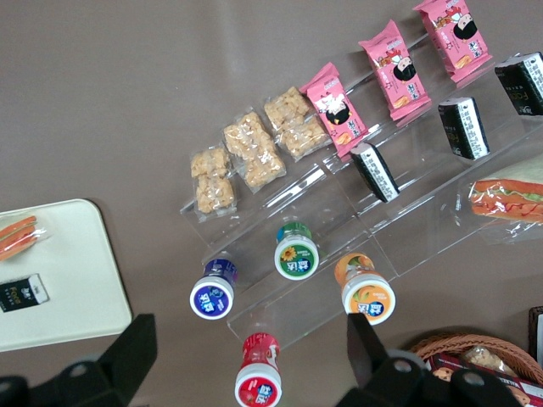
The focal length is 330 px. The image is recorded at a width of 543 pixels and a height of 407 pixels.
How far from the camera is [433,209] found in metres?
0.49

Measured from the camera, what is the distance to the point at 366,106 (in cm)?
52.3

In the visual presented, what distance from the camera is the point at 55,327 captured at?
0.62 metres

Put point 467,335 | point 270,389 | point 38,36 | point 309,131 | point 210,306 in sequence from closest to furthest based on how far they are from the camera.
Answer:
1. point 270,389
2. point 210,306
3. point 309,131
4. point 38,36
5. point 467,335

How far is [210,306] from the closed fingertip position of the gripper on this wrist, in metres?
0.29

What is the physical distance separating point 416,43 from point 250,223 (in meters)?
0.39

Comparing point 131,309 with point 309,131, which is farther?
point 131,309

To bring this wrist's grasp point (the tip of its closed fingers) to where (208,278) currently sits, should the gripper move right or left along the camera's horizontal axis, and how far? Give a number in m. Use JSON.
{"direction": "left", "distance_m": 0.077}

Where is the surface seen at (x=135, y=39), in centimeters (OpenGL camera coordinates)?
(-22.1, 26.1, -51.2)

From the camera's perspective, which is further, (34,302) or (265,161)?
(34,302)

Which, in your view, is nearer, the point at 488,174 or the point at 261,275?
the point at 488,174

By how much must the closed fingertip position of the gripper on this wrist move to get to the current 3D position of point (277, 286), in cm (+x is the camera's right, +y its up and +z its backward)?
(1.3, -9.0, -41.4)

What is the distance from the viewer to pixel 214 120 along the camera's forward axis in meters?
0.54

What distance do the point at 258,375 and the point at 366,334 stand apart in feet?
1.03

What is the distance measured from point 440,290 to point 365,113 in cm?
34.7

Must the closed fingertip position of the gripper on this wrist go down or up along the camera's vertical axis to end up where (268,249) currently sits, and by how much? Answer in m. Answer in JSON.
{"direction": "down", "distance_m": 0.028}

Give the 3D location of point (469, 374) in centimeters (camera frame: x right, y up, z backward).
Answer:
(5.4, -4.8, -9.0)

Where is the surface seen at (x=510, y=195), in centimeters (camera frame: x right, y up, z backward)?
(25.6, 0.9, -35.3)

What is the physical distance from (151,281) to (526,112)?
636 millimetres

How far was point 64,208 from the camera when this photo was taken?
22.59 inches

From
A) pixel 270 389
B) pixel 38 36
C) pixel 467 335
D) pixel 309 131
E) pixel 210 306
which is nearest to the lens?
pixel 270 389

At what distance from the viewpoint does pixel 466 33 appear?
0.44m

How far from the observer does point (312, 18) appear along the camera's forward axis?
497mm

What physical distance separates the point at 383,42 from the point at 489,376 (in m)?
0.46

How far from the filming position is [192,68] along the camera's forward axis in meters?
0.52

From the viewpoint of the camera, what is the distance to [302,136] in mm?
486

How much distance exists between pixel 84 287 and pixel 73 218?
0.435 ft
